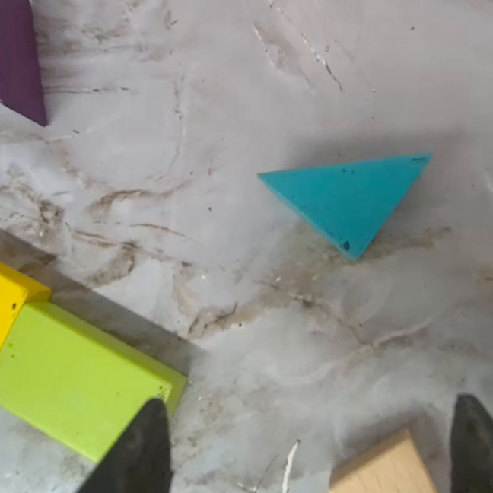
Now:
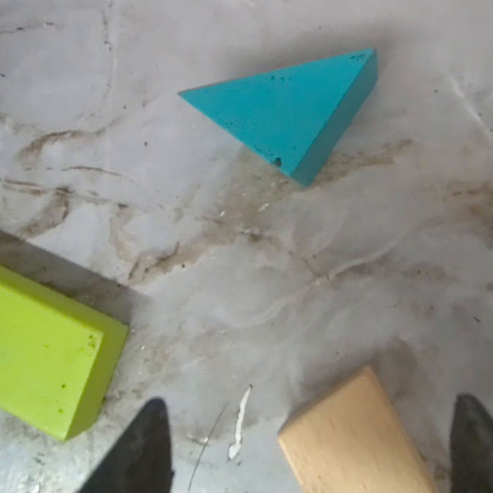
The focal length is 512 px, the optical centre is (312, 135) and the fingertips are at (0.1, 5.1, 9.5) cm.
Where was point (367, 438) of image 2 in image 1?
out of view
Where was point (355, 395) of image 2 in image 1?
[399, 457]
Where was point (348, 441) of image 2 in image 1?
out of view
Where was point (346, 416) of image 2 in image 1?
[392, 476]
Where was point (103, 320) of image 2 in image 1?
[167, 371]
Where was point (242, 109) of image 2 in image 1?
[316, 195]
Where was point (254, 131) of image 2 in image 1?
[327, 216]
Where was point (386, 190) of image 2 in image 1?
[426, 271]
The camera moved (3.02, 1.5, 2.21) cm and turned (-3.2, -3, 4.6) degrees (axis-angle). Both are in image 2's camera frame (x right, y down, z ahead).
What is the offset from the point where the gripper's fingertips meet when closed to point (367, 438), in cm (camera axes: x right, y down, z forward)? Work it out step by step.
Match in image 1: out of view, so can't triangulate
Depth ≈ 13.3 cm
Right of the camera ≈ 1.4 cm
Down from the camera ≈ 7.4 cm
Offset = (right, down, depth) - fingertips = (1.4, 7.4, 13.3) - (0.1, 5.1, 9.5) = (1.3, 2.3, 3.8) cm
Between the fingers? no
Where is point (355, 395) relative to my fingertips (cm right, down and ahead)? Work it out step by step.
Match in image 1: (399, 457)
Lens distortion: small
Corrected for the turn = (399, 457) rotated by (3.2, 3, -4.6) degrees = (448, 413)
Parallax in x = 448 - 355 = 93 px
Pixels from centre = 448 - 312 = 136 px
Depth = (focal length · move right - pixels from centre · move ahead) / parallax = (512 · 3.02 - 136 · 2.21) / 93 = (1546.24 - 300.56) / 93 = 1245.68 / 93 = 13.4 cm
Right of the camera ≈ 1.1 cm
Down from the camera ≈ 6.4 cm
Offset = (right, down, depth) - fingertips = (1.1, 6.4, 13.4) - (0.1, 5.1, 9.5) = (1.0, 1.3, 3.9) cm
Between the fingers? no
